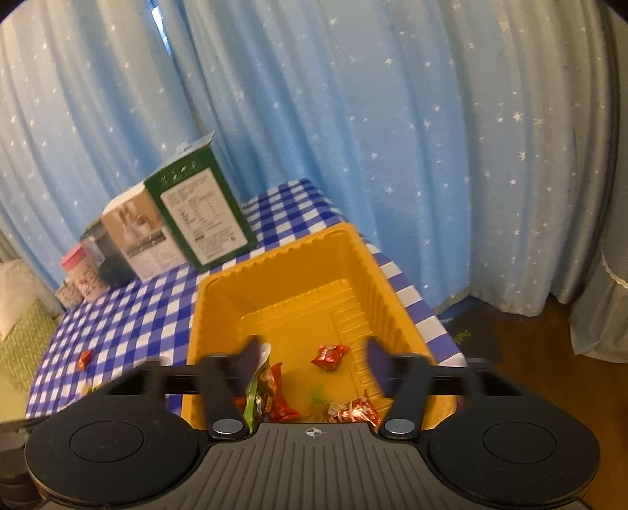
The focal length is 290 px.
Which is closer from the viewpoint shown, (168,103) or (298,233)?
(298,233)

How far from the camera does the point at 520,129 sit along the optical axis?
0.571 m

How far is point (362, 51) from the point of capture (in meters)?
0.537

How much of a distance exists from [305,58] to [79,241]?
1028 millimetres

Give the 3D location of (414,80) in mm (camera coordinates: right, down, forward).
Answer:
(253, -476, 590)

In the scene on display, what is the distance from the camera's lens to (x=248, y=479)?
42 mm

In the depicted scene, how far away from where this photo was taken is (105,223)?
492mm

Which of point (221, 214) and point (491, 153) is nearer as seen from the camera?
point (221, 214)

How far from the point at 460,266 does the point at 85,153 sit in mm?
1351

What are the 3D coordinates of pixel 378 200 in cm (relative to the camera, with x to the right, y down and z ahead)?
(18.6, -20.2, 80.8)

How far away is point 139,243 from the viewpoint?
0.529 m

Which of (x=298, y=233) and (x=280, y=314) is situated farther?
(x=298, y=233)

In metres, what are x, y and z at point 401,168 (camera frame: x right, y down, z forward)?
(0.236, -0.278, 0.732)

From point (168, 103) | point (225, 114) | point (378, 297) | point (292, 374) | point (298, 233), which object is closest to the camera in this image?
point (378, 297)

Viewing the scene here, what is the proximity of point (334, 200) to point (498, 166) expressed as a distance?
1.611ft

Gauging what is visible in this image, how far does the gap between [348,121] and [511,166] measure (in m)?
0.475

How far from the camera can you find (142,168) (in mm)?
746

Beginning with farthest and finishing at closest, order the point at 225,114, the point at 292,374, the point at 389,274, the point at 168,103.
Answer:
the point at 225,114 → the point at 168,103 → the point at 389,274 → the point at 292,374

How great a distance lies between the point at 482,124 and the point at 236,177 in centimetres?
66.5

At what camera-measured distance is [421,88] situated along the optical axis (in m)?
0.604

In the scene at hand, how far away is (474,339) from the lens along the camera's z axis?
100.9 cm

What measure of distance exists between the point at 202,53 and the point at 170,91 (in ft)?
0.403

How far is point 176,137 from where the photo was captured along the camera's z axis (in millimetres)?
605
